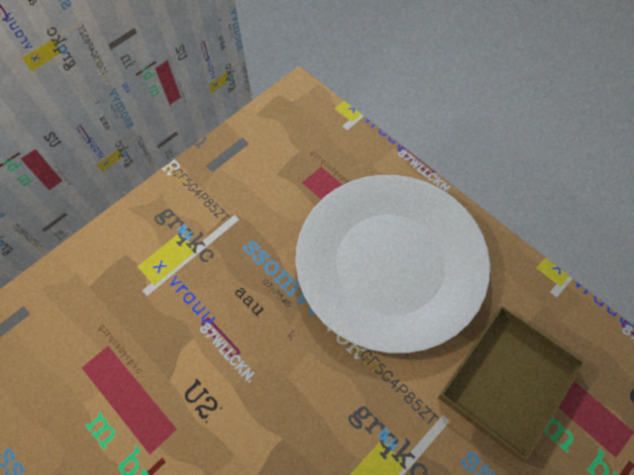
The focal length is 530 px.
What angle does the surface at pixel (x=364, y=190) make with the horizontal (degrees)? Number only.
24
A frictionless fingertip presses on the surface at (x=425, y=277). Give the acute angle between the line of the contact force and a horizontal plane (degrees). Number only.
90
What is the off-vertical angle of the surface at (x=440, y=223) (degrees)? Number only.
70
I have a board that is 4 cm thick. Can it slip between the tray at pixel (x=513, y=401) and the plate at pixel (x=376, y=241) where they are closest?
No.
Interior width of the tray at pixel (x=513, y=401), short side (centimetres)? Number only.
11
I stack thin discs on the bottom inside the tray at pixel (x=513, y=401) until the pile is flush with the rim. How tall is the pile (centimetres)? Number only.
2
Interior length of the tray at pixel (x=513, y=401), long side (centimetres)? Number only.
14
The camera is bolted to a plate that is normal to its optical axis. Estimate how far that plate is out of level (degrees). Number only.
25
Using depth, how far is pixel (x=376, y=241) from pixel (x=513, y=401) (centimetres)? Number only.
26
